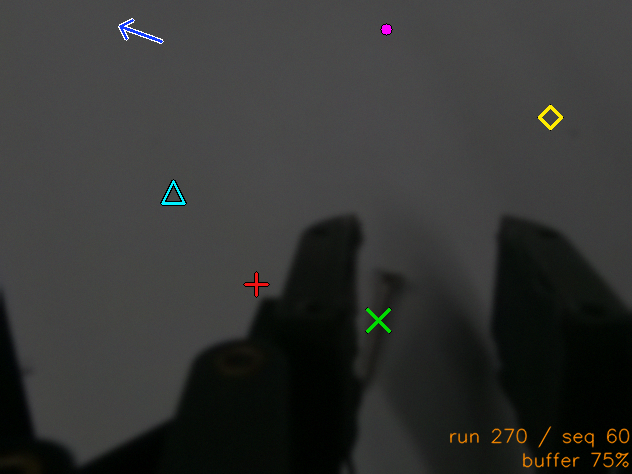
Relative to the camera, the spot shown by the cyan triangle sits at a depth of 5.5 inches.
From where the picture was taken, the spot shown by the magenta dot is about 5.5 inches away.
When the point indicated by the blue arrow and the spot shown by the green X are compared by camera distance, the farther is the point indicated by the blue arrow.
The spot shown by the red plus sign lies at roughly 5.0 inches from the camera.
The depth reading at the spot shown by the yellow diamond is 4.9 inches.
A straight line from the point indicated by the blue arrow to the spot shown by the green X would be 4.0 inches long.
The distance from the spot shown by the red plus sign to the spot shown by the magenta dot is 2.6 inches.
